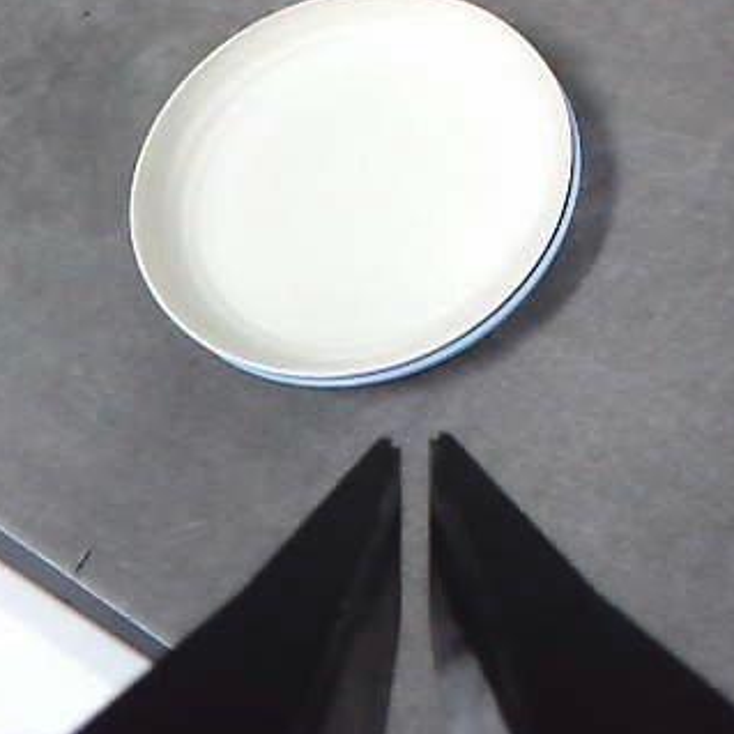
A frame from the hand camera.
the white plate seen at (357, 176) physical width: 19.8 centimeters
